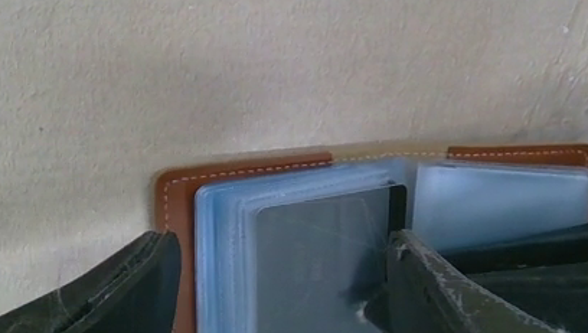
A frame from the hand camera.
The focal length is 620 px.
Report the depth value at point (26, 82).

Roughly 16.6 cm from the viewpoint.

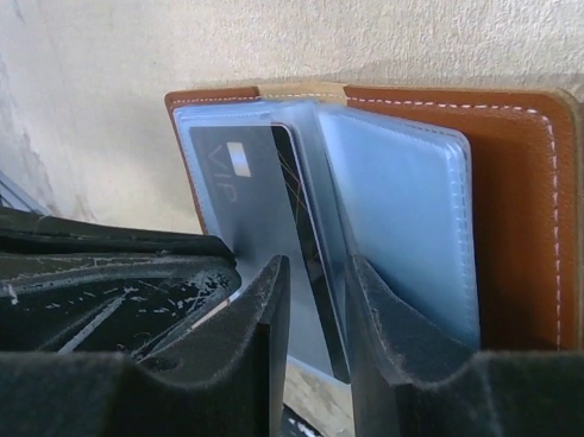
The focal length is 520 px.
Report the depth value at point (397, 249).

Roughly 12.2 cm from the viewpoint.

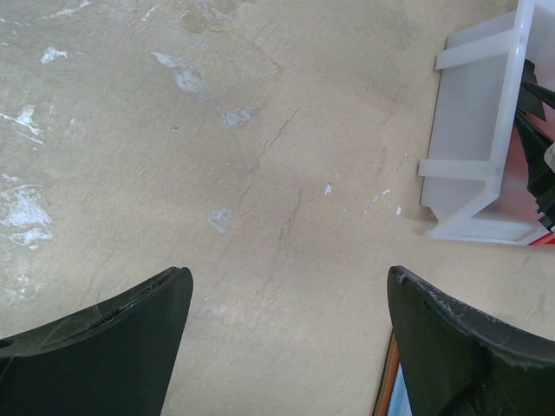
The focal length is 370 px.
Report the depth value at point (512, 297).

Roughly 38.1 cm from the viewpoint.

